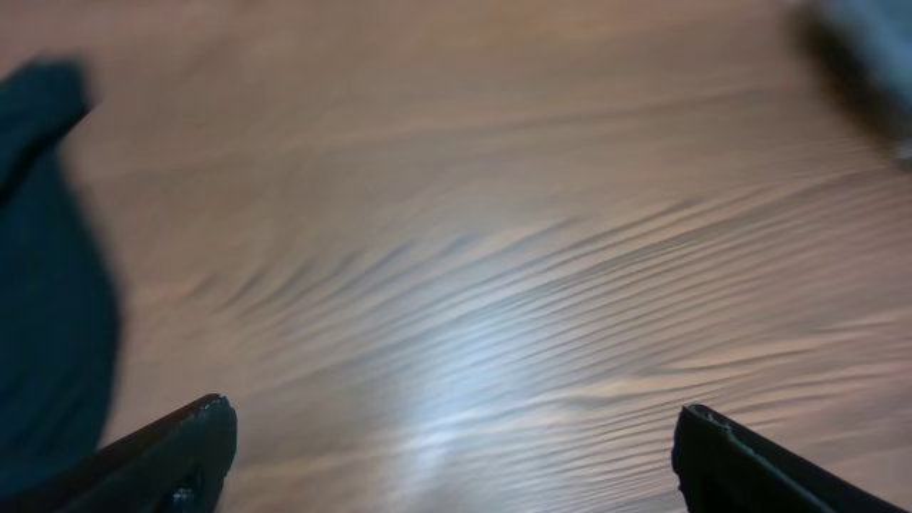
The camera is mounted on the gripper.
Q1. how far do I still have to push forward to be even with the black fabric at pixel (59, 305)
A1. Roughly 16.5 cm

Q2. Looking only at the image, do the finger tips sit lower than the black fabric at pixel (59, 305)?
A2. Yes

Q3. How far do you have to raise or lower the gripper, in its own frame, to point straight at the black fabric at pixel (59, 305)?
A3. Down 7.6 cm

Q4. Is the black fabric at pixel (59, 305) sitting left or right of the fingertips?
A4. Left

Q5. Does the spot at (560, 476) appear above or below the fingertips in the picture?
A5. Below

